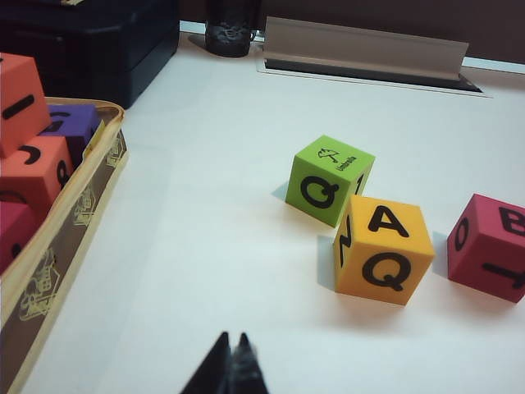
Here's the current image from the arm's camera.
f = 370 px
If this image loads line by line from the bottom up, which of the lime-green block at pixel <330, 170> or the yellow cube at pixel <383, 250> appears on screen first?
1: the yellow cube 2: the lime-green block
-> 1
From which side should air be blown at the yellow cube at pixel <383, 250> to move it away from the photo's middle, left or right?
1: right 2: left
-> 2
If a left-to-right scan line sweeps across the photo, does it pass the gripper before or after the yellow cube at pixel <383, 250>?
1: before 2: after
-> 1
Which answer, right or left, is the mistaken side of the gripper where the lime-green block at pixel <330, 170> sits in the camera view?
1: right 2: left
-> 2
